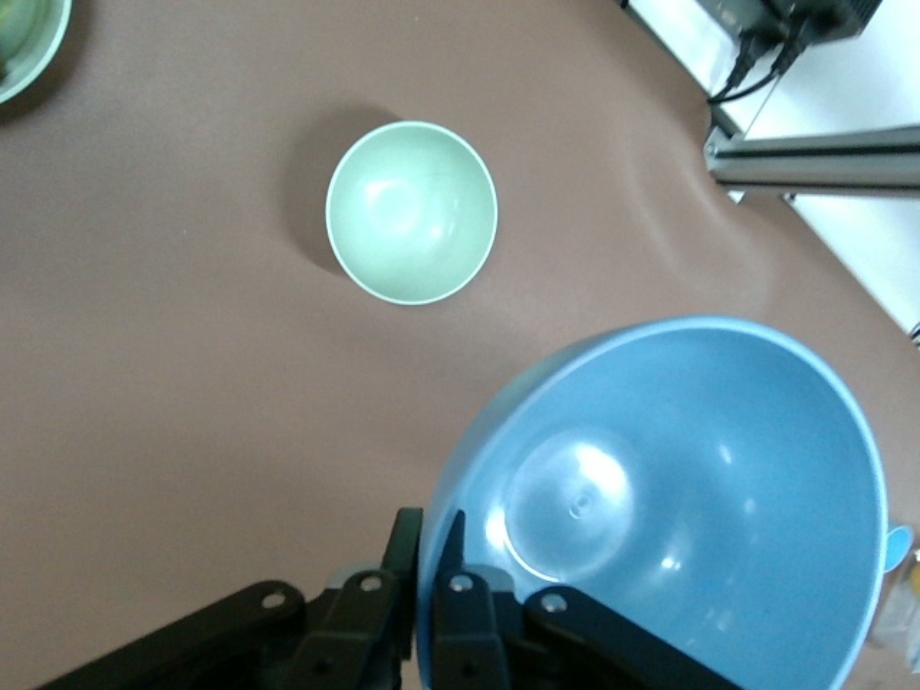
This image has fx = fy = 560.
Query: Camera-to-blue bowl at column 682, row 467 range? Roughly is fine.
Result: 195 mm
Query: What distance separates the green bowl at column 410, row 201 from the camera? Roughly is fine.
Result: 462 mm
Query: Planning a pinch grasp: is the green bowl at column 410, row 201 narrower than the 300 mm finger gap? True or false?
Result: true
